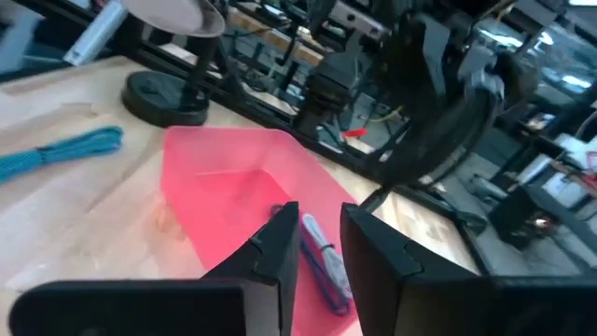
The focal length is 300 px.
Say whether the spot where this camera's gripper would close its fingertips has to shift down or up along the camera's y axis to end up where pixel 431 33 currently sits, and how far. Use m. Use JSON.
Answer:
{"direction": "up", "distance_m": 0.107}

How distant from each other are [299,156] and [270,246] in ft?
1.16

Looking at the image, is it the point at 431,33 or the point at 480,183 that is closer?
the point at 431,33

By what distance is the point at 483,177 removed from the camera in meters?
3.80

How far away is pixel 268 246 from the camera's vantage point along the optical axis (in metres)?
0.07

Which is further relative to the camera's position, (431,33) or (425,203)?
(425,203)

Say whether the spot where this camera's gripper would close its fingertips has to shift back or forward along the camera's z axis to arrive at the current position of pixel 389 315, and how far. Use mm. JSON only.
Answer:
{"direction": "back", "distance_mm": 41}

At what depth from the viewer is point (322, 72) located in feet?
1.72

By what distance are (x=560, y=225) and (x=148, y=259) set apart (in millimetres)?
3651

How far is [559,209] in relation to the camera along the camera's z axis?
2812 millimetres

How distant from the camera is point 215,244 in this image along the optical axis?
259 mm

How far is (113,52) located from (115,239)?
16.42 inches

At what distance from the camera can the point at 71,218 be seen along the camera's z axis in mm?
259

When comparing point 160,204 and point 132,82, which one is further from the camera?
point 132,82

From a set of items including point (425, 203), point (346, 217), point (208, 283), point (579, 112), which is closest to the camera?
point (208, 283)

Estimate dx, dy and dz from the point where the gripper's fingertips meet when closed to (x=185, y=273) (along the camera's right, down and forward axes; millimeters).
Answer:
(-109, 76, 159)

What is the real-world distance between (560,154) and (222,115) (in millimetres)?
3930

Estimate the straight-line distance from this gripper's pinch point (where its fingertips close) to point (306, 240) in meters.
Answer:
0.27

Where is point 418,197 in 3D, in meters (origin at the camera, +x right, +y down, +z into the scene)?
(0.250, 0.062, 0.622)

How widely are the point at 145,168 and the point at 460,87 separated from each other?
324 millimetres

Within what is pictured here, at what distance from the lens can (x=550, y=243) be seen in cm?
289.9

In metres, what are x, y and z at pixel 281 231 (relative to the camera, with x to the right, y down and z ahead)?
(-0.004, 0.017, 0.081)

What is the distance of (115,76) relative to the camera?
47.9 centimetres

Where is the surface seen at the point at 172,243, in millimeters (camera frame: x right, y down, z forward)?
(-117, 72, 287)

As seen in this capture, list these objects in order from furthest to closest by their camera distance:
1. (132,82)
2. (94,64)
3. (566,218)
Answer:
(566,218), (94,64), (132,82)

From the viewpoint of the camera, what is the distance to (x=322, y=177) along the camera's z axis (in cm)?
40.0

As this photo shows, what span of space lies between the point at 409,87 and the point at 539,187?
12.585ft
